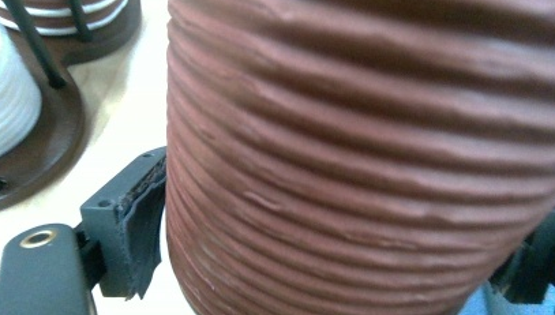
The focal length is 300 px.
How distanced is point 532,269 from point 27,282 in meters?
0.099

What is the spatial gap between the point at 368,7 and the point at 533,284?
0.228 feet

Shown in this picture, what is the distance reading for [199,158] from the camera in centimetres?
5.0

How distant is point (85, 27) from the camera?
178 mm

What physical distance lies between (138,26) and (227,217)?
8.58 inches

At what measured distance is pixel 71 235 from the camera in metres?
0.062

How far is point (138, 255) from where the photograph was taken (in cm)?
7.2

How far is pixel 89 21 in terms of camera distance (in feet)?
0.588

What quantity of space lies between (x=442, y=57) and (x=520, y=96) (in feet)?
0.039

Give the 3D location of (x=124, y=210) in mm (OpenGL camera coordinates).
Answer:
(-35, -12, -66)

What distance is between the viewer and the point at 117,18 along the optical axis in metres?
0.198

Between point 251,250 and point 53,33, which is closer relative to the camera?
point 251,250

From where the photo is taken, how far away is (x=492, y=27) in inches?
1.35

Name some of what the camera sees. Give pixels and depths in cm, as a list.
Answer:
- cup rack (37, 153): 15.0 cm

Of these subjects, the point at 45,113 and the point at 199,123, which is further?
the point at 45,113

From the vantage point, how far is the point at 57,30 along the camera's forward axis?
6.90 inches

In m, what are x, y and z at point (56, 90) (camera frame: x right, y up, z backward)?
(-0.127, 0.038, -0.167)

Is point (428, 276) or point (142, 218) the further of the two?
point (142, 218)
